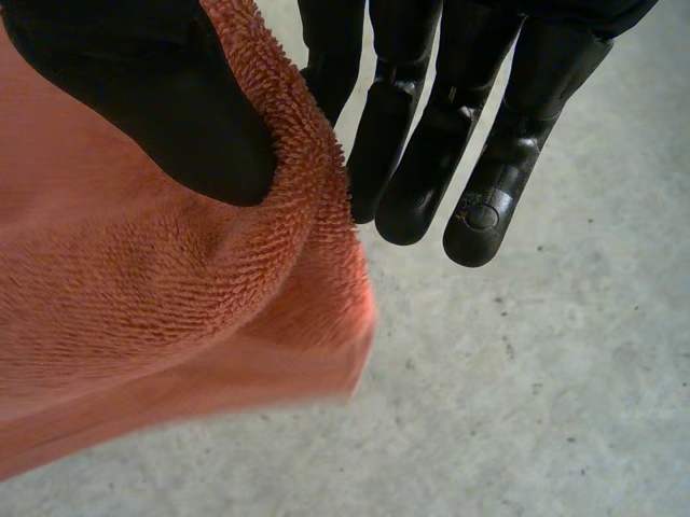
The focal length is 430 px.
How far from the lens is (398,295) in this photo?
0.605m

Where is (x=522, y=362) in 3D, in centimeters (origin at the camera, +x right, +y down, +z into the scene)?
(26.0, 15.4, 60.6)

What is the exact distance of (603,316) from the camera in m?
0.641

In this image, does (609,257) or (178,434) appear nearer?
(178,434)

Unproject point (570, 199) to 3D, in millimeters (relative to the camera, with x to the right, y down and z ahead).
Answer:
(364, -88, 670)

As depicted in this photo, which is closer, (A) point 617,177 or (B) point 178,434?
(B) point 178,434

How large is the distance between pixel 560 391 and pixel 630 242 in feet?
0.882

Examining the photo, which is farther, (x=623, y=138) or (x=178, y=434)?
(x=623, y=138)

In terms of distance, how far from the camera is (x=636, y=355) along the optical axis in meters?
0.638

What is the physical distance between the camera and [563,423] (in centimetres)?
60.0

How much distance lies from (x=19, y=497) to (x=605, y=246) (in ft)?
2.768

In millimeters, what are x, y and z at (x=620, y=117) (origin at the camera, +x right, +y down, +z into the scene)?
(474, -233, 714)

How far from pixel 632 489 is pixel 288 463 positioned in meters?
0.491

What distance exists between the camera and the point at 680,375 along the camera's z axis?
64.5 centimetres

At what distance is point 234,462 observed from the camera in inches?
20.45

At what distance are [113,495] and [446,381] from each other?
0.432 meters

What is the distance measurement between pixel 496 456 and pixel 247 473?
0.331 meters

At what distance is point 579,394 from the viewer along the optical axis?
0.612m

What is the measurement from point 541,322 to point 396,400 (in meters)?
0.248

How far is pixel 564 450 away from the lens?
0.592 meters

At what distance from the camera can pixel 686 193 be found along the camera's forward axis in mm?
705
